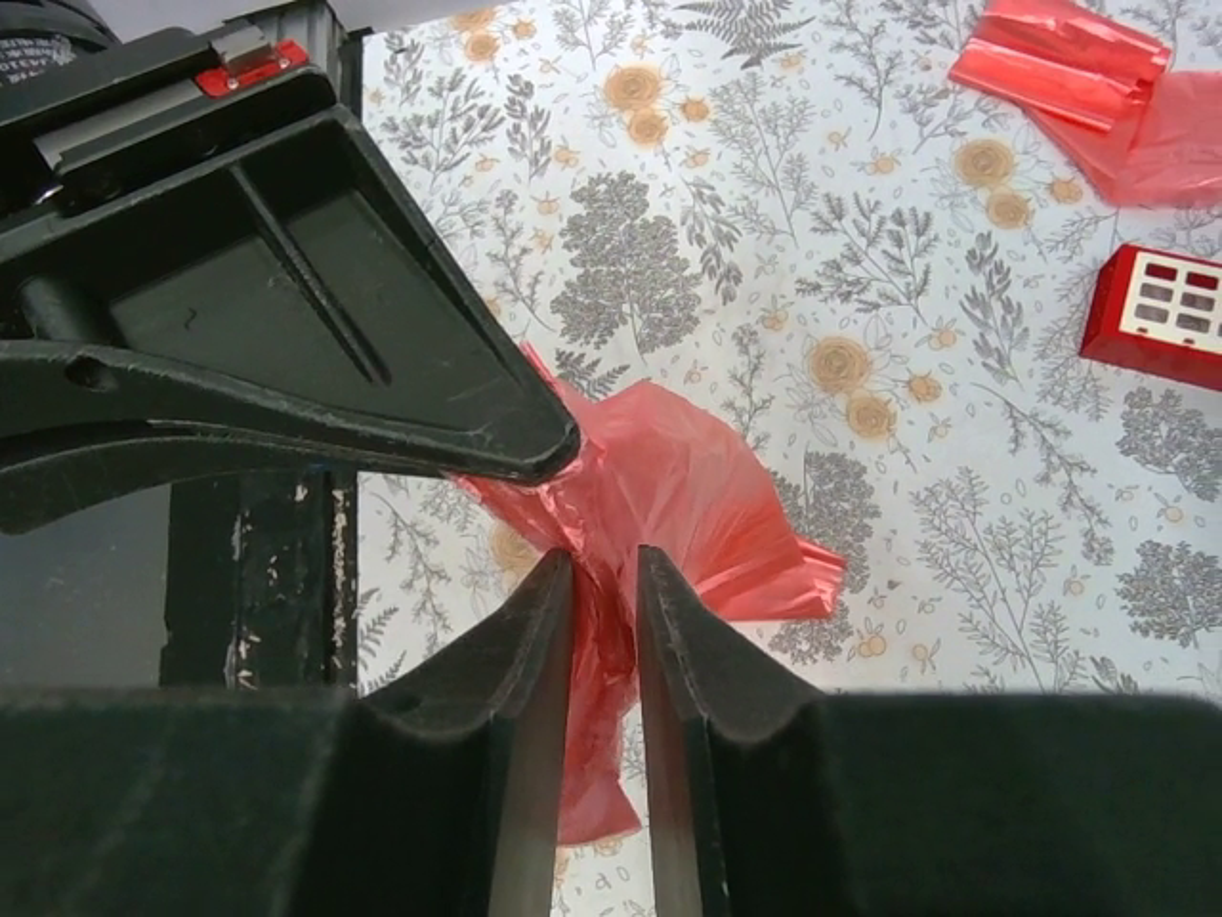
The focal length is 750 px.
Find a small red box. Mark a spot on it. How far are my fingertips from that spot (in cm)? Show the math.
Where the fingertips would meet: pixel (604, 563), depth ~ 14.9 cm
Small red box: pixel (1156, 310), depth ~ 43.4 cm
Ahead = object depth - fingertip depth = 43.4 - 14.9 = 28.5 cm
Right of the fingertips ~ 32.0 cm
Down from the fingertips ~ -11.1 cm
Total distance = sqrt(ahead**2 + right**2 + down**2) = sqrt(28.5**2 + 32.0**2 + (-11.1)**2) = 44.3 cm
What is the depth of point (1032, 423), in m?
0.459
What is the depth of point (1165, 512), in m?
0.432
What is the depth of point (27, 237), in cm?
12.4
